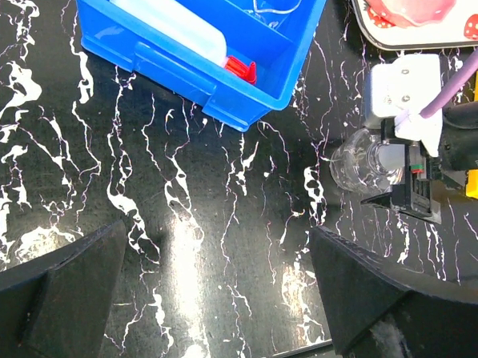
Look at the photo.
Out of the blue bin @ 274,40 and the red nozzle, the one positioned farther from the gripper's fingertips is the blue bin.
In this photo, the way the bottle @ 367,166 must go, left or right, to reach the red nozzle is left.
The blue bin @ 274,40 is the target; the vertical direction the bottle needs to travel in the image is up.
